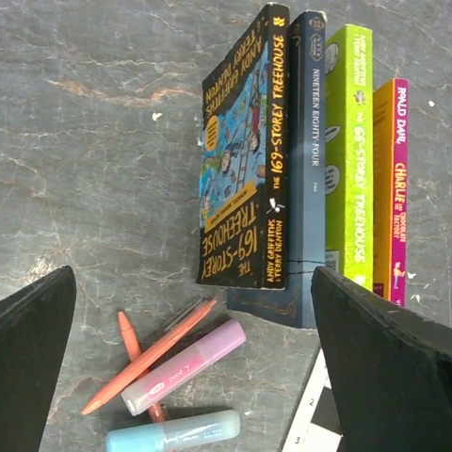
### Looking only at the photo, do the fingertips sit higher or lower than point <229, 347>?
Higher.

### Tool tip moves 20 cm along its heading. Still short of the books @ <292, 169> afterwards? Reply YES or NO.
NO

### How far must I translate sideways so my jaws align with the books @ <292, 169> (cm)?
6 cm right.

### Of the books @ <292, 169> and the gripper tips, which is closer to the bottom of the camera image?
The gripper tips.

